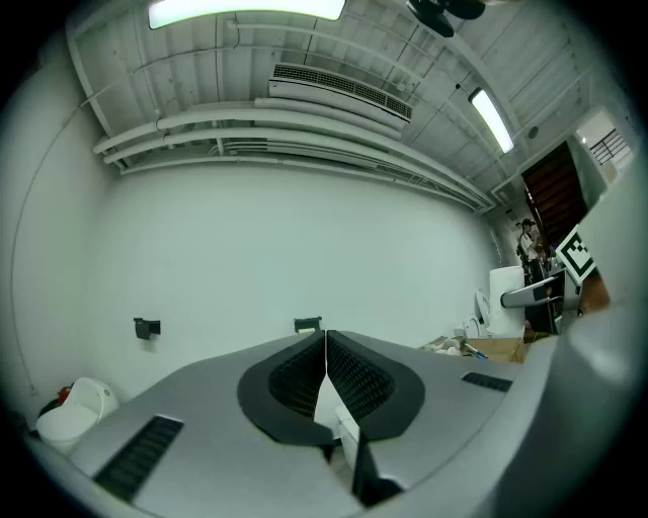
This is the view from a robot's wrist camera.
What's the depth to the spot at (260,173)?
Roughly 129.3 centimetres.

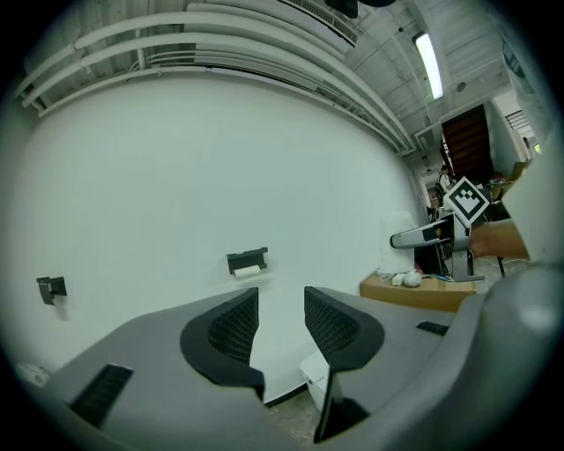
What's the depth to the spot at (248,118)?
Roughly 75.6 centimetres.

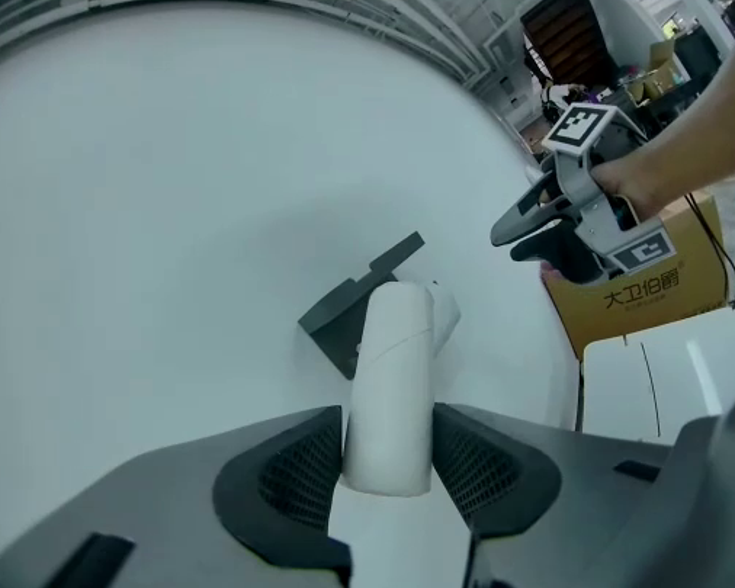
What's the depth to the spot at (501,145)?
Roughly 160.7 centimetres.

